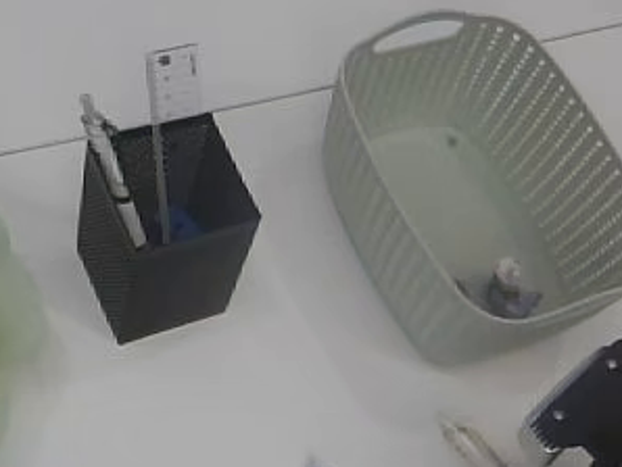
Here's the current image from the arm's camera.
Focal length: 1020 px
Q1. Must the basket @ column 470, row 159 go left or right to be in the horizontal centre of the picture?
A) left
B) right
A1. A)

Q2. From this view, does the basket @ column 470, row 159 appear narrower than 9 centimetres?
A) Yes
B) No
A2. B)

